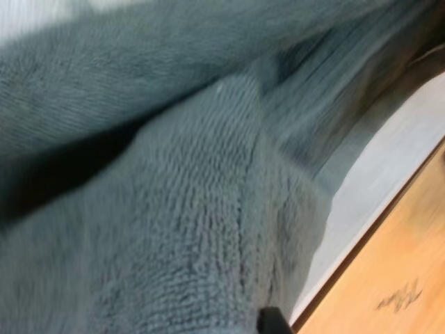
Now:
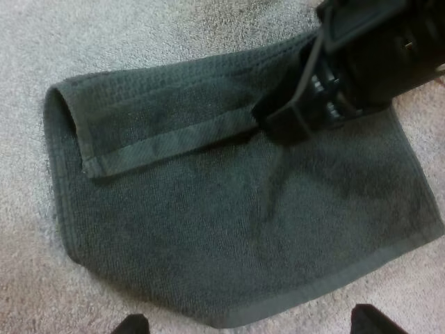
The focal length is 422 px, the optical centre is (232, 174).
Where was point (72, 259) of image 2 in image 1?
out of view
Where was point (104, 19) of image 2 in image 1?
out of view
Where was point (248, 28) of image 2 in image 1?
out of view
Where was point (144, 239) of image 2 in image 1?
out of view
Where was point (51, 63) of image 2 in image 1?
out of view
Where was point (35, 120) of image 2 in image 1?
out of view
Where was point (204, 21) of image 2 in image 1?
out of view
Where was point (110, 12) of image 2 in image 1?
out of view
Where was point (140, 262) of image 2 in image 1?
out of view
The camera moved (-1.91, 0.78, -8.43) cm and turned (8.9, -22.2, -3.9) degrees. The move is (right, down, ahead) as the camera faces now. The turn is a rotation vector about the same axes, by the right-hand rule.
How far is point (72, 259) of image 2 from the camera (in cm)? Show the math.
In image 1: out of view, so can't triangulate
Estimated depth ≈ 25.3 cm
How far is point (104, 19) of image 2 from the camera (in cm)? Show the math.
In image 1: out of view, so can't triangulate
Estimated depth ≈ 28.0 cm
